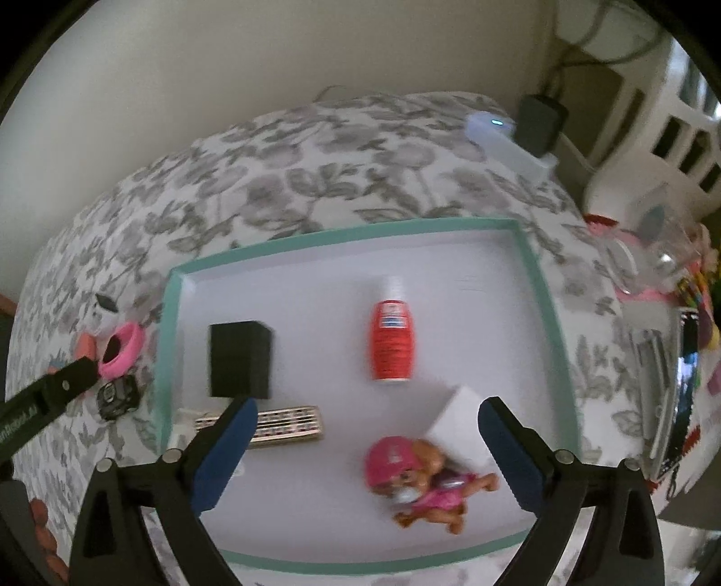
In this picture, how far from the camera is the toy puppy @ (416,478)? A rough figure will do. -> 0.13 m.
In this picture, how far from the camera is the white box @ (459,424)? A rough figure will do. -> 0.14 m.
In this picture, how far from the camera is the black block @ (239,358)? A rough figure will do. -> 0.16 m.
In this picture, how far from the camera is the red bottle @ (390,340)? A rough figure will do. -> 0.17 m.
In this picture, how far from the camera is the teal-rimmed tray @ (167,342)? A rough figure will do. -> 0.18 m.
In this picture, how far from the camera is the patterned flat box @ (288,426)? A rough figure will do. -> 0.15 m.
